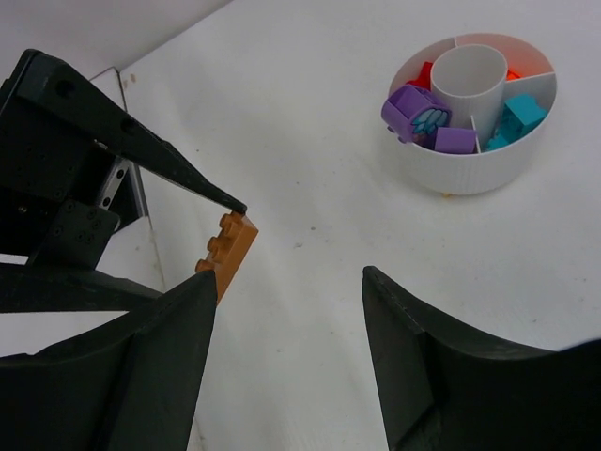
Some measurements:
Want the round white ribbed dish at 476,173 closer to the image centre? Push it from which side, right or left?
right
If this photo were placed immediately to the left of another photo, would the round white ribbed dish at 476,173 be closer to the join than to this photo's outer edge?
yes
